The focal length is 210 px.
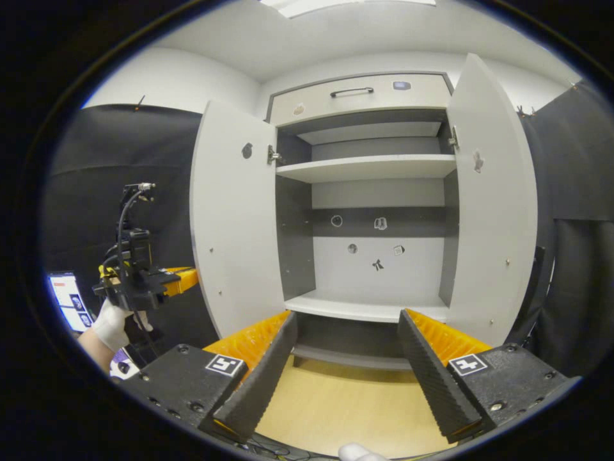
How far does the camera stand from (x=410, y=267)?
71.9 centimetres

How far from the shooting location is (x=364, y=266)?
80.0cm

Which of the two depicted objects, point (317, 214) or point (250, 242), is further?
point (317, 214)

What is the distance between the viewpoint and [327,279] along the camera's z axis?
0.868 meters

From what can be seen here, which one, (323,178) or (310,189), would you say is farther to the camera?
(310,189)

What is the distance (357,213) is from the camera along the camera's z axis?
30.99 inches

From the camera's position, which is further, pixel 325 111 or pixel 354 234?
pixel 354 234

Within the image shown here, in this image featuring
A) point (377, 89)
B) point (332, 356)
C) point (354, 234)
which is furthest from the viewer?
point (354, 234)

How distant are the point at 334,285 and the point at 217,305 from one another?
594 mm

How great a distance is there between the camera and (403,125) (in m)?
0.514

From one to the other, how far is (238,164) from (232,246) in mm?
199

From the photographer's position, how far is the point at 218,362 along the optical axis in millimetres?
68

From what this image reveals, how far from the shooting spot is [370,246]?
0.781 m

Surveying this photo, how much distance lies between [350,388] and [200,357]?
798 millimetres

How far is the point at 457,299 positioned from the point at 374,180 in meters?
0.569

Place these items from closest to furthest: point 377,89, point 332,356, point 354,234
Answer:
point 377,89 < point 332,356 < point 354,234

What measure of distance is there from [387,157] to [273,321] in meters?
0.440

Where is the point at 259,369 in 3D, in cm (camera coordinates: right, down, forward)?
(-2.6, 7.3, 7.4)

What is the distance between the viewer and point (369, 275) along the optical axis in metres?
0.795

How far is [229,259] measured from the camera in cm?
40.8

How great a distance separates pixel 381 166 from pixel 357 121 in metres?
0.181

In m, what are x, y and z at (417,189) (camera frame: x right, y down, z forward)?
(0.404, -0.180, 0.668)

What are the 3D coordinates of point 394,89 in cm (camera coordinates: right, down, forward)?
(20.2, -42.3, 38.0)
